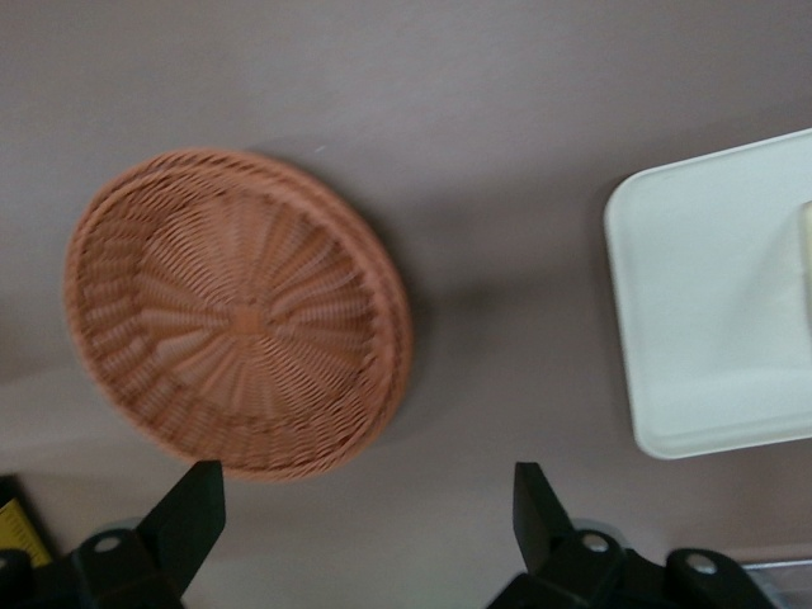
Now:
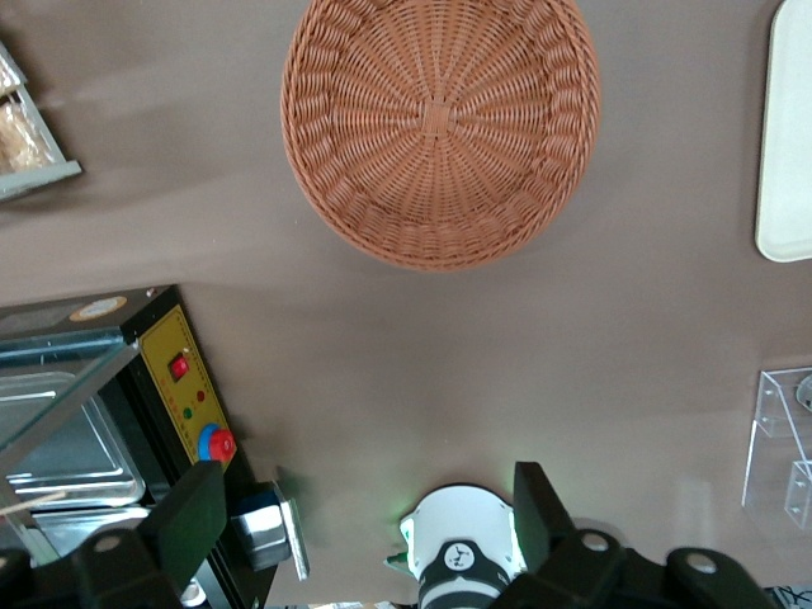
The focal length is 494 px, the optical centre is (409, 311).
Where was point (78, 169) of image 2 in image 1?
out of view
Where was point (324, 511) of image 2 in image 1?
out of view
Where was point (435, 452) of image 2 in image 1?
out of view
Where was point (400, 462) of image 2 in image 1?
out of view
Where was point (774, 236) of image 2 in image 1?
[656, 427]
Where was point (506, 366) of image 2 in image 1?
[380, 557]
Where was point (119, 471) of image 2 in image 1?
out of view
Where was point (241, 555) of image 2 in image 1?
out of view
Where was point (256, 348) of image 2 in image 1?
hidden
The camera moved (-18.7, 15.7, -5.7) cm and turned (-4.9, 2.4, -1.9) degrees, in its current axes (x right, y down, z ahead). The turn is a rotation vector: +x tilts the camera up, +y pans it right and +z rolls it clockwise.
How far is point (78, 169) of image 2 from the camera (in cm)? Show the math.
Same point in image 1: out of view, so can't triangulate
Depth by eye ≈ 54.2 cm
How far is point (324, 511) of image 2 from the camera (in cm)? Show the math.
Same point in image 1: out of view, so can't triangulate
Depth by eye ≈ 76.5 cm
